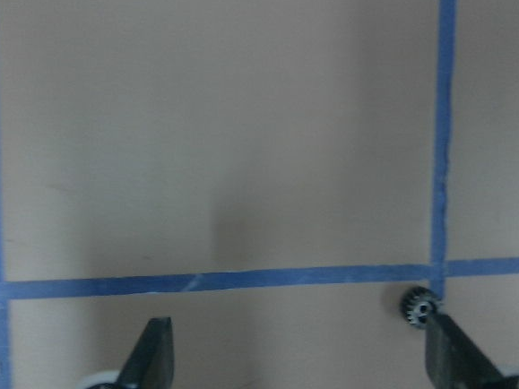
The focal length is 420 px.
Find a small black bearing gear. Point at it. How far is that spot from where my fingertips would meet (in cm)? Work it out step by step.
Where the fingertips would meet: pixel (296, 324), depth: about 16.0 cm
Small black bearing gear: pixel (419, 301), depth: about 23.5 cm
Ahead = object depth - fingertip depth = 23.5 - 16.0 = 7.5 cm
Right of the fingertips: about 7.6 cm
Down from the fingertips: about 1.4 cm
Total distance = sqrt(ahead^2 + right^2 + down^2) = sqrt(7.5^2 + 7.6^2 + 1.4^2) = 10.8 cm
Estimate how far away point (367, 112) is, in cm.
23.0
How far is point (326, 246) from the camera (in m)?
0.234
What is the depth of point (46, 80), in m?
0.216
